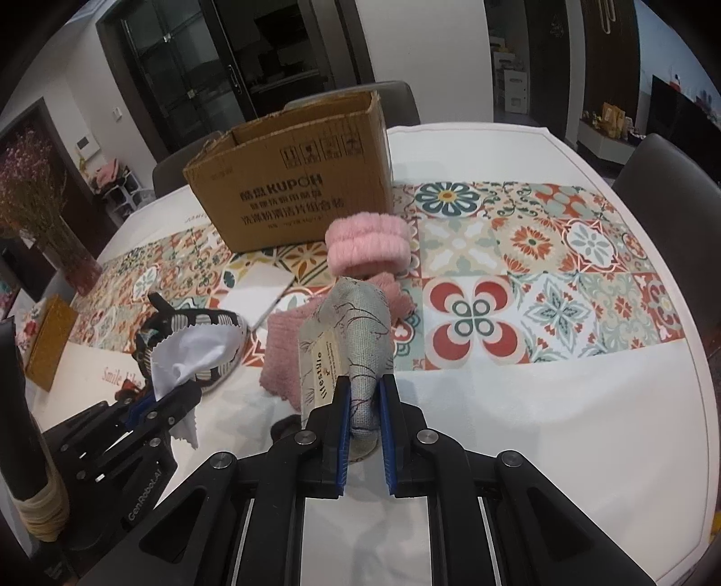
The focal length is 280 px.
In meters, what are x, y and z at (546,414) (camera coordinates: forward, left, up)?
(0.174, -0.144, -0.082)

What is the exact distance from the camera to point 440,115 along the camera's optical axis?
1.136 m

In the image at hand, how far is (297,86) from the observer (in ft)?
7.881

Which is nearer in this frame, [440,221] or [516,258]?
[516,258]

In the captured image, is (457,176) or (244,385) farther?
(457,176)

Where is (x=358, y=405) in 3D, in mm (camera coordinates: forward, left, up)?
(111, 2, -40)

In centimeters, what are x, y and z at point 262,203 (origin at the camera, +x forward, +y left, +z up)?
(28.9, 11.9, 12.3)

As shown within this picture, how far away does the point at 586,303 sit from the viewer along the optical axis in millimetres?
216

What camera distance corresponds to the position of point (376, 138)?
0.737 feet

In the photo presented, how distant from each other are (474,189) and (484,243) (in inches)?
4.77

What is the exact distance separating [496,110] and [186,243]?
359.7 centimetres

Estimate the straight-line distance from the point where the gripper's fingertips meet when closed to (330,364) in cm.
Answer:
2.8

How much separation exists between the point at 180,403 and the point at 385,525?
0.534 feet

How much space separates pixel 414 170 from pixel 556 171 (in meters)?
0.259

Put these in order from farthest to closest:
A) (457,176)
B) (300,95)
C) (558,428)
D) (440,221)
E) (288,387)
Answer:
(300,95) > (457,176) > (440,221) > (288,387) > (558,428)

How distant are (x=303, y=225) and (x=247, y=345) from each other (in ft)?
0.505

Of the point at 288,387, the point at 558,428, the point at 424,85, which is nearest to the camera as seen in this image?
the point at 558,428

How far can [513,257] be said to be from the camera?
0.267 m

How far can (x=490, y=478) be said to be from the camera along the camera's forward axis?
0.061 meters

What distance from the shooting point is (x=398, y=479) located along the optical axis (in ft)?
0.209

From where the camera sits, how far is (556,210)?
29.8cm

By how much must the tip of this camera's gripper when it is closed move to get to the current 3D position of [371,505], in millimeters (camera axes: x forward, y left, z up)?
(38, -3, -106)

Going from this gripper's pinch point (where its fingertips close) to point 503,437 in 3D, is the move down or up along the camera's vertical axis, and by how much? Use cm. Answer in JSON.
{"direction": "down", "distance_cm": 5.9}

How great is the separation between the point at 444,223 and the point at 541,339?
17.9cm

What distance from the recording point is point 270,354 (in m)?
0.241

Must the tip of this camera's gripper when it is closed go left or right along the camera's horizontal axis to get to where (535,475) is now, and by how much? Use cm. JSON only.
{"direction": "right", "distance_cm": 4.4}

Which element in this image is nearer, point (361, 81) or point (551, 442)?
point (551, 442)
